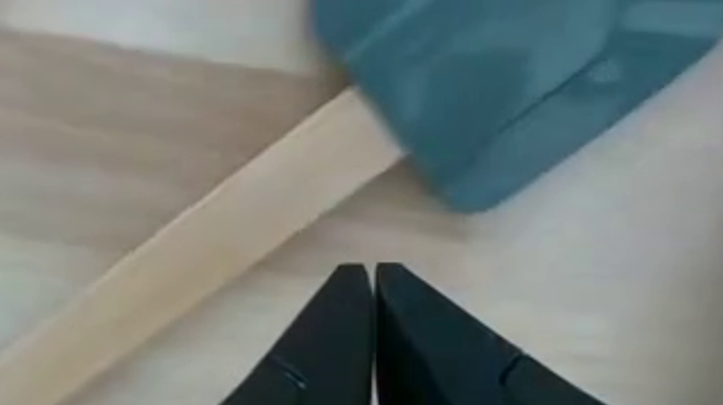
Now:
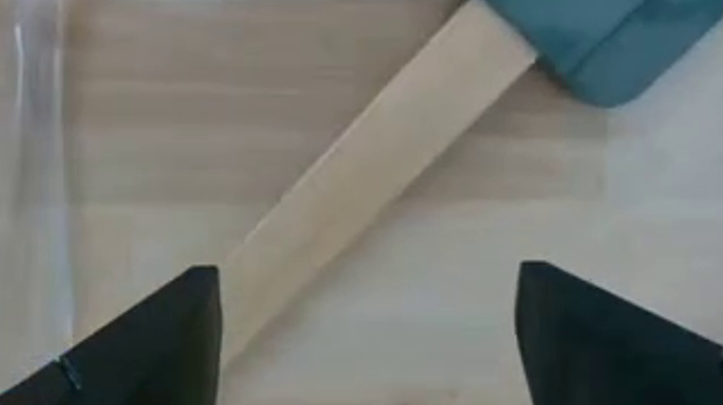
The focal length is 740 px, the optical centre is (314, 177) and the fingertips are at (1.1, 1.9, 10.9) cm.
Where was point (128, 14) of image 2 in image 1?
[5, 44]
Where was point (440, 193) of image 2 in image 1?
[294, 268]
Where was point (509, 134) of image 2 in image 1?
[369, 223]
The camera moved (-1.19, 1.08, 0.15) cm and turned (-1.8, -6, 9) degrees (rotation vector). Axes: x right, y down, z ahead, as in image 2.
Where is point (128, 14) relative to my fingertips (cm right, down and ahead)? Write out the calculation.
Same point in image 1: (5, 44)
Lens distortion: small
Corrected for the turn = (5, 44) rotated by (1.8, 6, -9) degrees = (73, 68)
Shift in x = 73 − 128 = -55 px
Pixels from centre = 73 − 314 = -241 px
Depth = (focal length × move right − pixels from centre × move ahead) ÷ shift = (740 × (-1.19) − (-241) × 0.15) ÷ (-55) = (-880.6 − (-36.15)) ÷ (-55) = -844.45 ÷ (-55) = 15.4 cm
Right of the camera = (x − centre x) × depth ÷ focal length = (128 − 314) × 15.4 ÷ 740 = -3.9 cm
Down from the camera = (y − centre y) × depth ÷ focal length = (14 − 177) × 15.4 ÷ 740 = -3.4 cm
Offset = (right, down, depth) − fingertips = (-3.9, -3.4, 15.4) − (1.1, 1.9, 10.9) = (-5.0, -5.3, 4.5) cm
Between the fingers? no
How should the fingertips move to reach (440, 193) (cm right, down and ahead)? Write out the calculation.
Same point in image 1: (294, 268)
Lens distortion: small
Corrected for the turn = (294, 268) rotated by (1.8, 6, -9) degrees = (384, 241)
Shift in x = 384 − 440 = -56 px
Pixels from centre = 384 − 314 = 70 px
Depth = (focal length × move right − pixels from centre × move ahead) ÷ shift = (740 × (-1.19) − 70 × 0.15) ÷ (-56) = (-880.6 − 10.5) ÷ (-56) = -891.1 ÷ (-56) = 15.9 cm
Right of the camera = (x − centre x) × depth ÷ focal length = (440 − 314) × 15.9 ÷ 740 = 2.7 cm
Down from the camera = (y − centre y) × depth ÷ focal length = (193 − 177) × 15.9 ÷ 740 = 0.3 cm
Offset = (right, down, depth) − fingertips = (2.7, 0.3, 15.9) − (1.1, 1.9, 10.9) = (1.6, -1.6, 5.0) cm
Between the fingers? no
